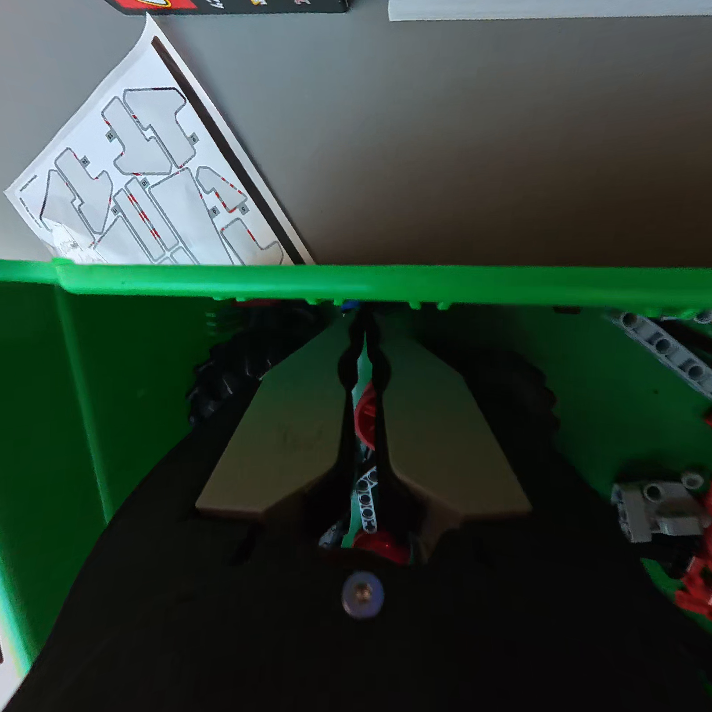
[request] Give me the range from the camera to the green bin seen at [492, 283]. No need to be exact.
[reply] Looks like 2 in.
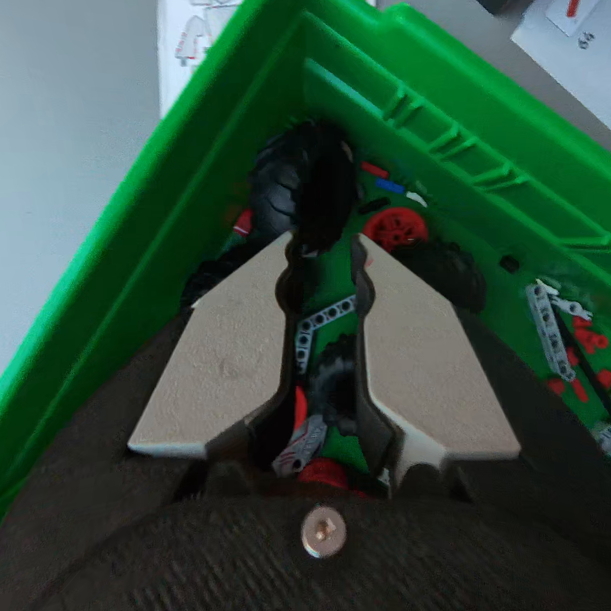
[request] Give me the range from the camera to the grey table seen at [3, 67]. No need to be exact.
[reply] Looks like 7 in.
